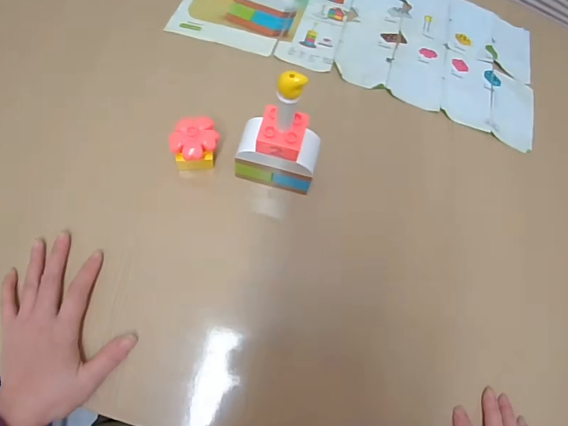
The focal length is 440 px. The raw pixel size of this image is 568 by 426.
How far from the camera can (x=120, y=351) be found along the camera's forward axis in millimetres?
316

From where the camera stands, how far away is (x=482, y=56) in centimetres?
45.9

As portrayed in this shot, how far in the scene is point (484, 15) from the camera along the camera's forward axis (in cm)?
48.5

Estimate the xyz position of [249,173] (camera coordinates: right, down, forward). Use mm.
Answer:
(-29, -32, 364)

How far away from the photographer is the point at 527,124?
1.431 feet

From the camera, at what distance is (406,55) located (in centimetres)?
44.6

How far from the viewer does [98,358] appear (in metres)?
0.308

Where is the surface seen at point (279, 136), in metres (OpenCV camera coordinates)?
(-0.003, -0.054, 0.313)

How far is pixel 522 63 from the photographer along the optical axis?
1.531 feet

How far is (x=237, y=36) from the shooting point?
0.434 meters

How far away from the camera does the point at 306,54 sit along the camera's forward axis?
0.432 metres

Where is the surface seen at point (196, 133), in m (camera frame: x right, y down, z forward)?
(-0.071, -0.065, 0.351)
